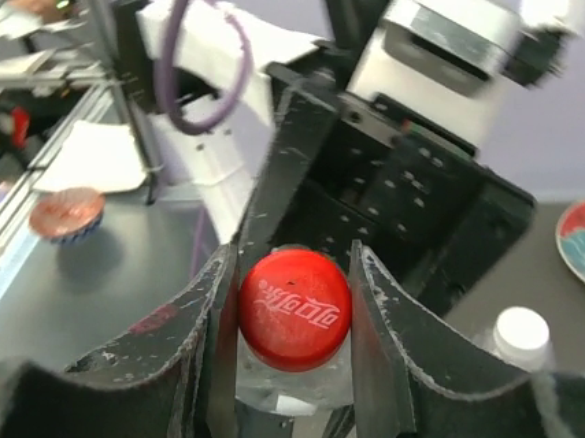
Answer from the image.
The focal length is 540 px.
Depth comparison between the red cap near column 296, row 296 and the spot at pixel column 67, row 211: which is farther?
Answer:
the spot at pixel column 67, row 211
